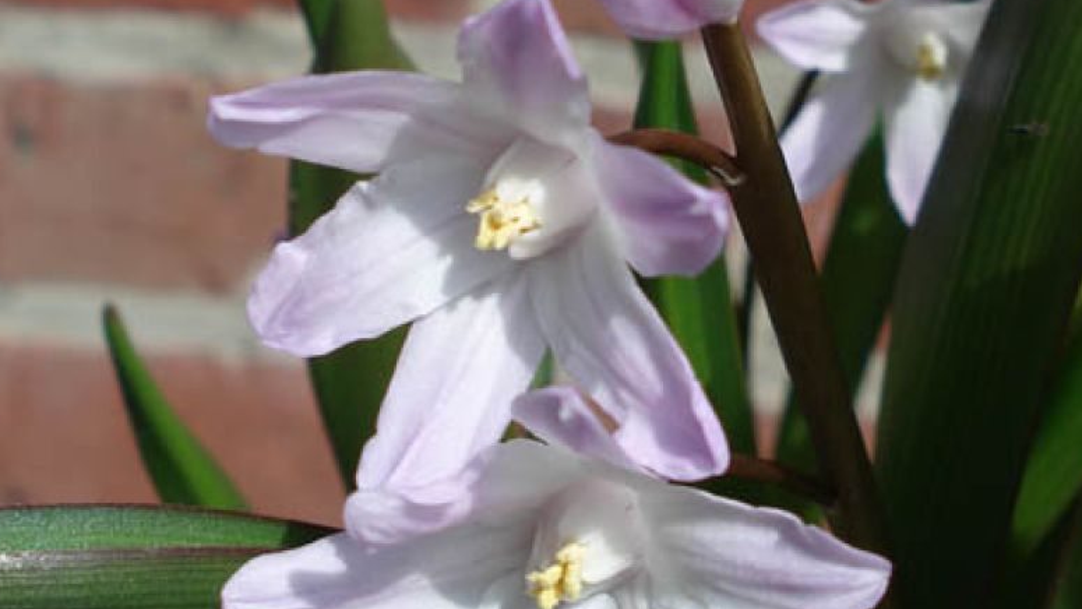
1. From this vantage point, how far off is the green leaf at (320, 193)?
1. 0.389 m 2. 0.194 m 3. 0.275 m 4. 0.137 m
2. 0.194 m
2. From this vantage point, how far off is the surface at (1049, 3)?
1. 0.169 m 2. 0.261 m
1. 0.169 m
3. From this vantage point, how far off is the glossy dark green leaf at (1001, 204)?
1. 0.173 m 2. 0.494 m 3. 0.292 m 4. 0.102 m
1. 0.173 m
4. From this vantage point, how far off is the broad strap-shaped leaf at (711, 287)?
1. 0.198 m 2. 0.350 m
1. 0.198 m
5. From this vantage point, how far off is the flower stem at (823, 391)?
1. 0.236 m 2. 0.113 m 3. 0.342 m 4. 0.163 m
4. 0.163 m
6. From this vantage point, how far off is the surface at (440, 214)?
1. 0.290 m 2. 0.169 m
2. 0.169 m
